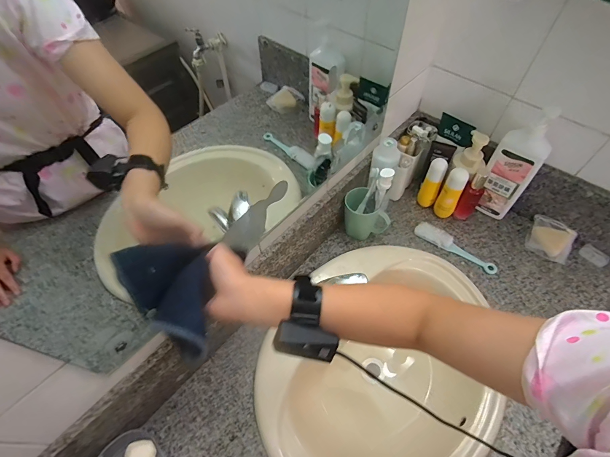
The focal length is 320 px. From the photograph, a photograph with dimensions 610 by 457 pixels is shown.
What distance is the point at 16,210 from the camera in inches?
30.03

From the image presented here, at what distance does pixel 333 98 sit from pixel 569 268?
2.394 ft

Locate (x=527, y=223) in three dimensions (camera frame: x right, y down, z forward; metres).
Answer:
(0.572, -0.014, 0.792)

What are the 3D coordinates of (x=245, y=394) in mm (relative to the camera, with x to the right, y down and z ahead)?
(-110, 315, 604)

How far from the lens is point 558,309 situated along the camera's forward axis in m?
0.654

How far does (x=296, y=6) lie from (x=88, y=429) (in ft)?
3.364

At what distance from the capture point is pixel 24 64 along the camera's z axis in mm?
571

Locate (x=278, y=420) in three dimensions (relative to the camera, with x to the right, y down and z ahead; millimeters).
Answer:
(-45, 343, 563)

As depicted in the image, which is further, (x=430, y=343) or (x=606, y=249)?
(x=606, y=249)

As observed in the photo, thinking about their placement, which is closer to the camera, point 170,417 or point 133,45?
point 170,417

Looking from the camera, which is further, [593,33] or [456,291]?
[456,291]

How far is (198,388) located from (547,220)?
883 millimetres

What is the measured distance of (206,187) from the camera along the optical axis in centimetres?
92.7

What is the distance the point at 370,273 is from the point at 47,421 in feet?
1.905

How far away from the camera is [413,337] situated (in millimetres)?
356

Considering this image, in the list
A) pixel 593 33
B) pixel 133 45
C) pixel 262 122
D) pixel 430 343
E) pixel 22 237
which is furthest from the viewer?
pixel 133 45

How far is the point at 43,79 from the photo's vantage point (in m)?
0.602

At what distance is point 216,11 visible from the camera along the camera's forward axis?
44.44 inches

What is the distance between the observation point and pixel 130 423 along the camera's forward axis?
545 mm

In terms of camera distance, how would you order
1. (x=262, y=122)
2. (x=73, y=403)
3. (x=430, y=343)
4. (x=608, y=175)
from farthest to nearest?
(x=262, y=122) > (x=608, y=175) > (x=73, y=403) > (x=430, y=343)

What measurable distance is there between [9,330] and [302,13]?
1.010 meters

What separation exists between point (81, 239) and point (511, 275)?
3.376 ft

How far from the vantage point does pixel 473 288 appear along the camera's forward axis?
691 millimetres
